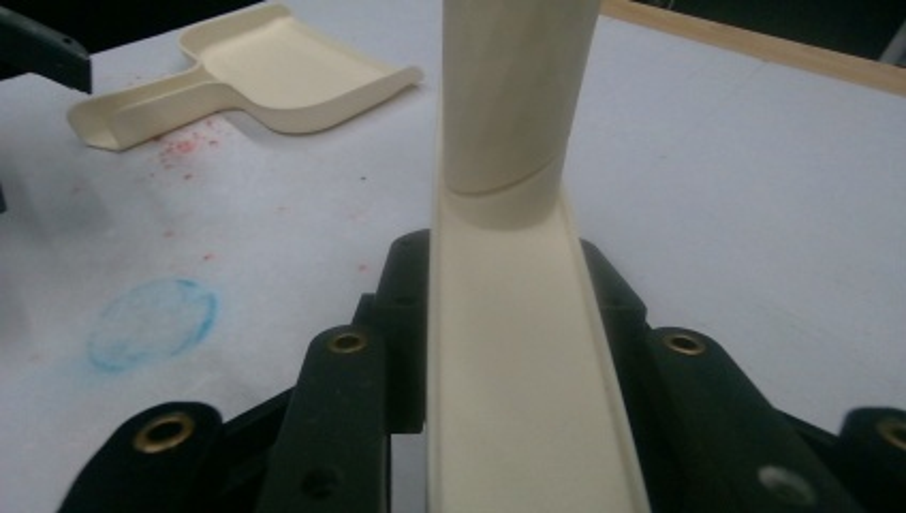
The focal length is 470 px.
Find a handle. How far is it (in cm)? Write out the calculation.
Pixel: (118, 120)
Edges: (146, 83), (162, 132)
Size in the image = √((162 − 146)² + (132 − 83)²) = 52 px
Physical size ≈ 3.1 cm
Depth = focal length × physical size ÷ size in the image = 470 × 3.1 ÷ 52 = 28.0 cm
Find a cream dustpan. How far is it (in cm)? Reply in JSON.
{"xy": [274, 69], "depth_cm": 33.0}
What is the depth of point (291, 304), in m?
0.188
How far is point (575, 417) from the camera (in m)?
0.068
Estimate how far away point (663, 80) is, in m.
0.305
